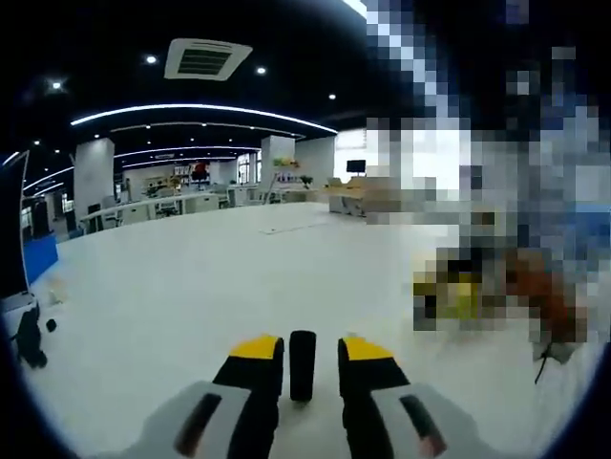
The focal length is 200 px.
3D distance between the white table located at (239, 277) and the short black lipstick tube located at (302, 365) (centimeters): 22.3
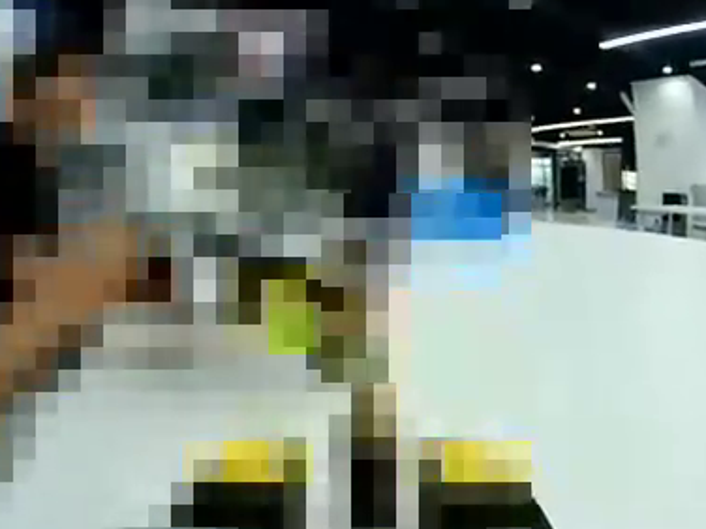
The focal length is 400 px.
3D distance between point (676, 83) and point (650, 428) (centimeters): 656.0
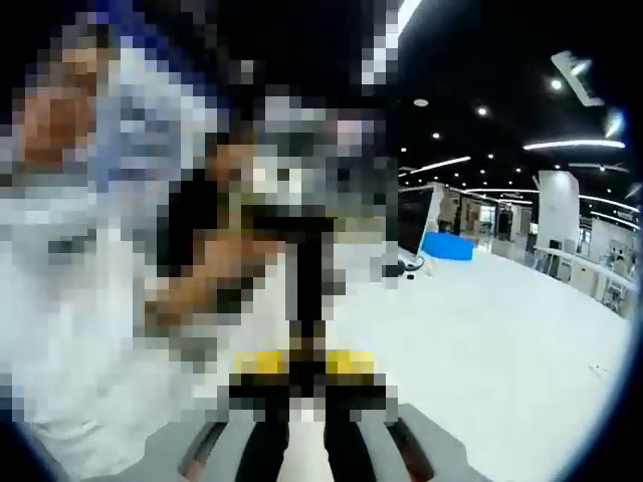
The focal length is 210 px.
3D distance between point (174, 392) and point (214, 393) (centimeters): 4.6
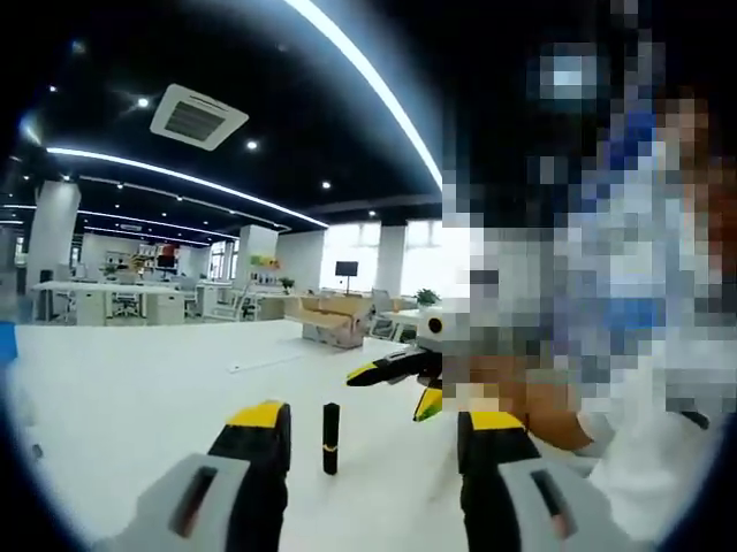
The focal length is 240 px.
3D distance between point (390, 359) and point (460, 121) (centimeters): 300.9
